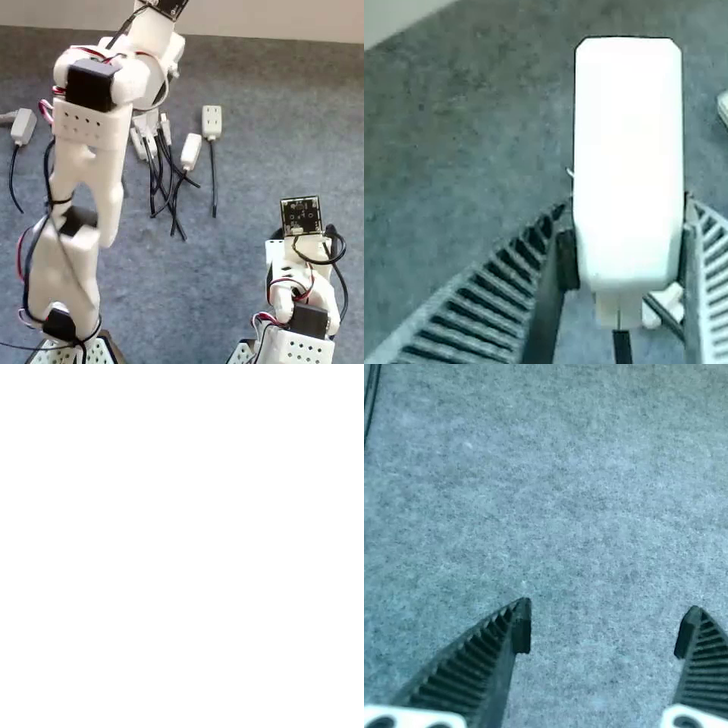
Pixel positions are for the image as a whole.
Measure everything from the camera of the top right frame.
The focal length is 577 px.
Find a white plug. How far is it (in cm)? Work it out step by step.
Pixel: (629, 163)
Endpoints: (573, 183), (683, 183)
Apparent span = 683 − 573 = 110 px
Actual span ≈ 2.2 cm
Distance from the camera = focal length × actual span / apparent span = 577 × 2.2 / 110 = 11.5 cm
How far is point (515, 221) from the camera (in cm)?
34.5
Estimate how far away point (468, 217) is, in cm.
35.2
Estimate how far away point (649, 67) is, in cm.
11.6
